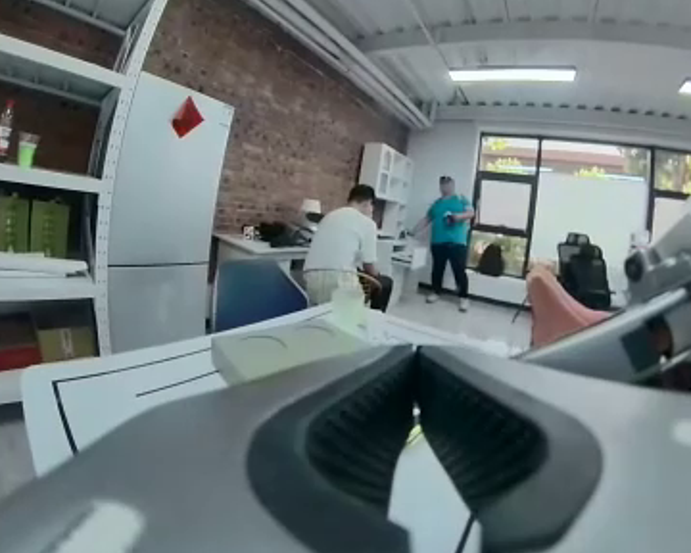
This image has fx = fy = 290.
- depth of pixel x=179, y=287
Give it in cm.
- 151.2 centimetres
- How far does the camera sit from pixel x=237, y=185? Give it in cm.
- 222.3 centimetres
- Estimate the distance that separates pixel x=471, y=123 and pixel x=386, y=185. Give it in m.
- 1.737 metres
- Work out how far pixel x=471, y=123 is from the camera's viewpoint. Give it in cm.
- 361.7 centimetres
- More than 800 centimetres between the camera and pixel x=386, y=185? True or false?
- false
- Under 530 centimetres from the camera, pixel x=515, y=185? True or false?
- true
